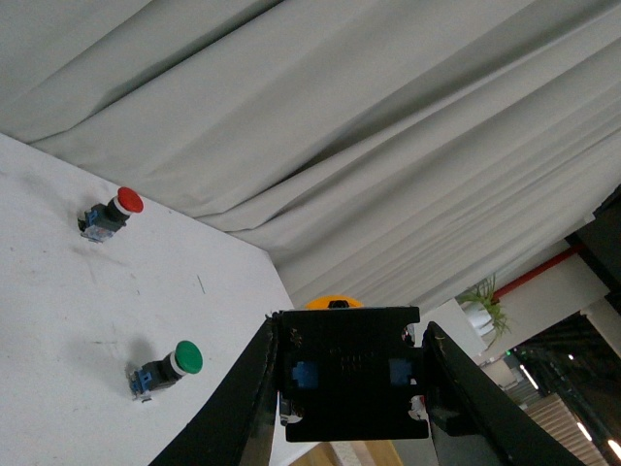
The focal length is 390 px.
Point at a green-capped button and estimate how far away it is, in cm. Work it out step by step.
Position in the image: (188, 356)
Endpoints: (188, 341), (188, 372)
Size in pixels = 372 − 341 = 31 px
Physical size ≈ 3.4 cm
Depth = focal length × physical size ÷ size in pixels = 390 × 3.4 ÷ 31 = 42.8 cm
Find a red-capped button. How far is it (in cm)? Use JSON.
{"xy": [130, 199], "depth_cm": 48.8}
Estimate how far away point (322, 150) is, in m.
0.757
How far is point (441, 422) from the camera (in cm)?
8.0
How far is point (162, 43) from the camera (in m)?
0.420
